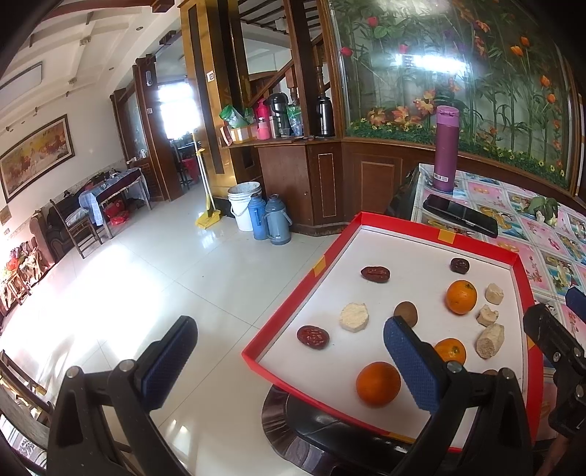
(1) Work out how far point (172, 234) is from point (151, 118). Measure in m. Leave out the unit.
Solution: 1.99
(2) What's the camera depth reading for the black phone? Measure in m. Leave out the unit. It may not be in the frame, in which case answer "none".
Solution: 0.33
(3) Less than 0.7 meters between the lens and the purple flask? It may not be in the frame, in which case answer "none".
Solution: Yes.
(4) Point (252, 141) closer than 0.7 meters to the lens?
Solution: No.
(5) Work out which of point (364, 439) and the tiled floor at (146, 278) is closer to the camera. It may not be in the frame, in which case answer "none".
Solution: point (364, 439)
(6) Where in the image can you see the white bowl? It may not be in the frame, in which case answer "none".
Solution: none
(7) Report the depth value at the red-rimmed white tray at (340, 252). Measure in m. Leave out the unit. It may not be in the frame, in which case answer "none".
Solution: 0.28
